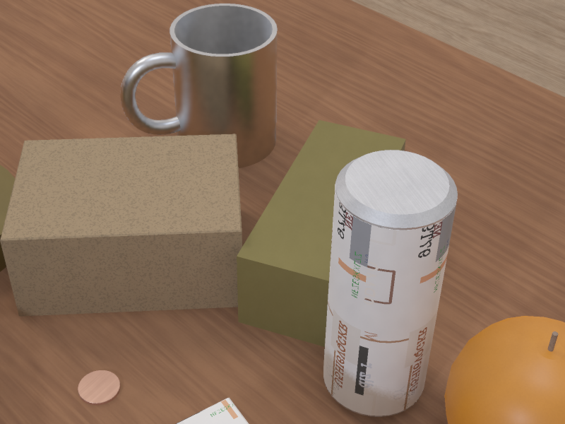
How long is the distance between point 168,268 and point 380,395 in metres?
0.134

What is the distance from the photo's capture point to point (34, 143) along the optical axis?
54.3cm

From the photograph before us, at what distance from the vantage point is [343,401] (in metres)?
0.464

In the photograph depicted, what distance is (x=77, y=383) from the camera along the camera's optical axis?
480 millimetres

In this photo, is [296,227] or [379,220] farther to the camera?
[296,227]

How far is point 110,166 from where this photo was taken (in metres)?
0.526

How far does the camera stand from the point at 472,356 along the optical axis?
41.6 cm

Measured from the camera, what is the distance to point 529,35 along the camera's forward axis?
2.679m

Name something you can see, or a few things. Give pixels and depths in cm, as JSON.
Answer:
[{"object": "box", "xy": [124, 225], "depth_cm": 48.8}, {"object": "can", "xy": [385, 279], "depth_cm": 40.0}]

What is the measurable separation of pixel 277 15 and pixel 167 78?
132mm

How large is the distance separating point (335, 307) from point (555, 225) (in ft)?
0.700

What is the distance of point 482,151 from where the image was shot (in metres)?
0.641

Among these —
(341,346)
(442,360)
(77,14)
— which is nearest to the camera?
(341,346)

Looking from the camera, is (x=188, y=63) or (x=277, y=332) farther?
(x=188, y=63)

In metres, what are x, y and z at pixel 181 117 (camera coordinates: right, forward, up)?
(-0.068, 0.614, 0.063)

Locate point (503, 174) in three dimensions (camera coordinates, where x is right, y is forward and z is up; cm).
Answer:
(14.9, 62.2, 2.6)

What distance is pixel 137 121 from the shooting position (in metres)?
0.606

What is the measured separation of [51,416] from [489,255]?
0.272m
